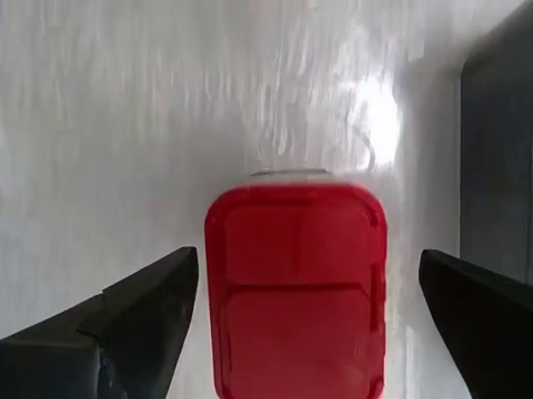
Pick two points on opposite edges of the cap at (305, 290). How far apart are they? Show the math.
Physical size ≈ 4.0 cm
Endpoints: (209, 290), (385, 290)
Size in pixels = 385 − 209 = 176 px
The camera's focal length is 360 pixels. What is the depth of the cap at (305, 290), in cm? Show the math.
Depth = focal length × physical size / size in pixels = 360 × 4.0 / 176 = 8.2 cm
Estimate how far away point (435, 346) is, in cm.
18.1
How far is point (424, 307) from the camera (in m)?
0.178
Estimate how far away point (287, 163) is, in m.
0.170
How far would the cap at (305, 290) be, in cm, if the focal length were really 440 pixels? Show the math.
Depth = focal length × physical size / size in pixels = 440 × 4.0 / 176 = 10.0 cm
